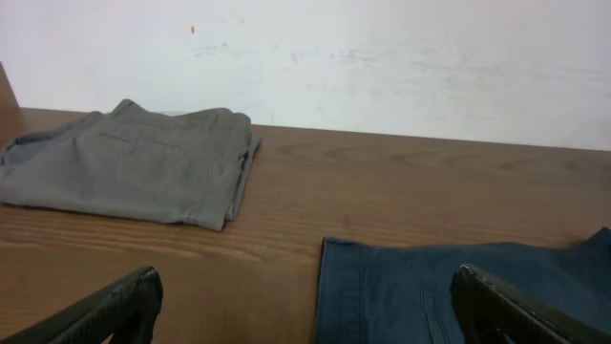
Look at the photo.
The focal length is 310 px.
Based on the wrist camera, what up or down move of the end effector aligns it with the navy cloth at pixel (x=385, y=302)?
1: down: 16.0 cm
2: up: 16.0 cm
1
What's the sideways correction so the jaws line up with the navy cloth at pixel (x=385, y=302)?
1: right: 7.2 cm
2: left: 7.2 cm
1
Question for the scene: gripper goes 20 cm ahead in its facing direction — is the navy cloth at pixel (x=385, y=302) still beyond it?
1: Yes
2: No
2
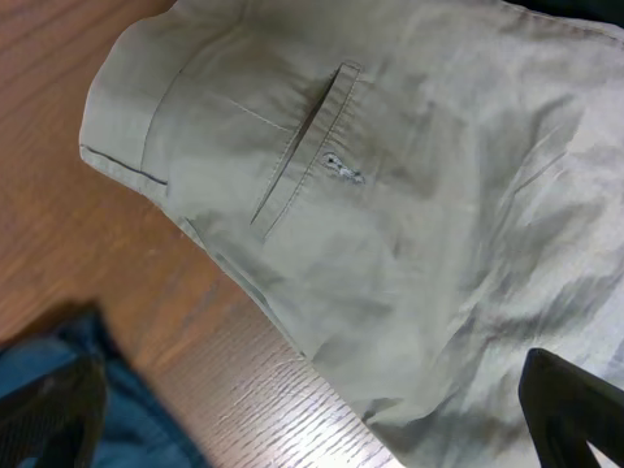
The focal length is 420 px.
Based on the wrist camera, what up or down move of the end effector aligns it with the navy cloth at pixel (x=144, y=441)?
1: up: 18.4 cm
2: down: 18.4 cm
2
What's the sideways correction so the jaws line up with the navy cloth at pixel (x=144, y=441)?
1: right: 11.6 cm
2: left: 11.6 cm
2
Question for the scene: gripper goes 20 cm ahead in its facing direction — is the navy cloth at pixel (x=144, y=441) still beyond it?
1: No
2: Yes
1
